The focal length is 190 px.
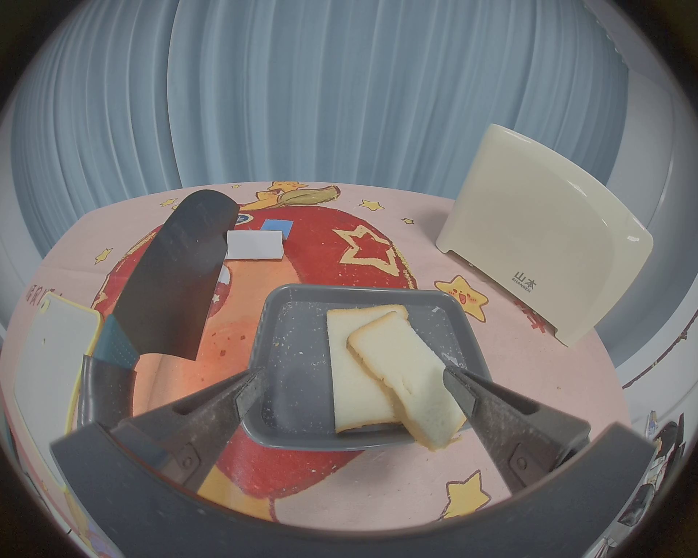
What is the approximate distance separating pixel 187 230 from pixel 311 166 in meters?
0.80

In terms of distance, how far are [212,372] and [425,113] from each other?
103.2 centimetres

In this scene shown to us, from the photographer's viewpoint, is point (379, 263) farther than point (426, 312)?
Yes

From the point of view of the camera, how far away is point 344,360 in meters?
0.11

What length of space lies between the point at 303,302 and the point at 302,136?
2.666 feet

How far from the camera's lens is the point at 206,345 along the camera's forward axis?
111 millimetres

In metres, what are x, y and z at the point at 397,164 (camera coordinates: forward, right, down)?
(0.791, 0.226, -0.535)

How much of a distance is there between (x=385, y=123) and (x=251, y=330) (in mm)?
909

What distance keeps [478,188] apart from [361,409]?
222 mm

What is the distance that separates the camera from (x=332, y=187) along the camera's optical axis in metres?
0.35

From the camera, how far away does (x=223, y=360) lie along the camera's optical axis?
0.351 feet

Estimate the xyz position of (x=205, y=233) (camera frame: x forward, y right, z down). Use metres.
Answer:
(0.131, -0.117, -0.038)

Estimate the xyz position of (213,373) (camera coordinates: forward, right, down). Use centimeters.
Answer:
(9.9, -8.7, 6.1)

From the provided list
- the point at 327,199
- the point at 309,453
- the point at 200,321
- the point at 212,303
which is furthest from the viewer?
the point at 327,199

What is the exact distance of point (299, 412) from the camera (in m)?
0.09

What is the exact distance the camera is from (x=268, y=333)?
0.12 metres

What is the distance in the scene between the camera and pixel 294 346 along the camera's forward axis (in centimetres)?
11.6

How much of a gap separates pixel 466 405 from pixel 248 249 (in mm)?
199

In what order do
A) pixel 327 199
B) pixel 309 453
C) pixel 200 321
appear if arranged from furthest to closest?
1. pixel 327 199
2. pixel 200 321
3. pixel 309 453

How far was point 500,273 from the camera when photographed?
180 millimetres

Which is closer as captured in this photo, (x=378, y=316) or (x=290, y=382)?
(x=290, y=382)

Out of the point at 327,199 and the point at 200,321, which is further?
the point at 327,199

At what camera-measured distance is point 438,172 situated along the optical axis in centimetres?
83.7
